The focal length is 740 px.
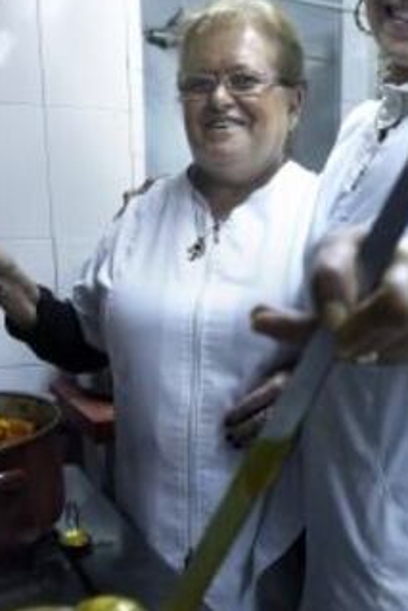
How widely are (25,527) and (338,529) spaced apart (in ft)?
1.17

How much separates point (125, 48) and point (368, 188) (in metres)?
0.98

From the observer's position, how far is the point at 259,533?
3.24ft

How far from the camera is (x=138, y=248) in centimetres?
111

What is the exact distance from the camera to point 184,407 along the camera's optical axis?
3.31 ft

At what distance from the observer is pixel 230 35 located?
41.3 inches

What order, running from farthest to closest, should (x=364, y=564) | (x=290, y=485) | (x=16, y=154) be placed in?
1. (x=16, y=154)
2. (x=290, y=485)
3. (x=364, y=564)

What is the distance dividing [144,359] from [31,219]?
2.40 ft

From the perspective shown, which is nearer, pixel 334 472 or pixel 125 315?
pixel 334 472

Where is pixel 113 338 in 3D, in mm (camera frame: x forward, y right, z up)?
(1087, -129, -49)

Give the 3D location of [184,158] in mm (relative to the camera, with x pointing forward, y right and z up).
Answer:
(2653, -60, 505)

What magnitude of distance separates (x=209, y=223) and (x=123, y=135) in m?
0.71

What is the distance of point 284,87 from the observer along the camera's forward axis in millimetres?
1087

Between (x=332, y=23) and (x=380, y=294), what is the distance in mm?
2725

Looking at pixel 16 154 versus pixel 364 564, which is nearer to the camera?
pixel 364 564

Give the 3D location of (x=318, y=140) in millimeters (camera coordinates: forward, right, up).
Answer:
(3001, 463, 652)

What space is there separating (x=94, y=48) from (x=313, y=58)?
143cm

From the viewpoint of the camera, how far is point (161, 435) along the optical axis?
1.02 meters

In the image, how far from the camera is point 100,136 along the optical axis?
1.70 metres

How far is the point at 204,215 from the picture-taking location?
1086mm

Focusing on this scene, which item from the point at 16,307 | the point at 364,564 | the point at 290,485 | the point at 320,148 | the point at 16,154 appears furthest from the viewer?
the point at 320,148

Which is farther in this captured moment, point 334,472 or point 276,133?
point 276,133

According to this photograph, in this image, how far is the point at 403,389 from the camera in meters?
0.77
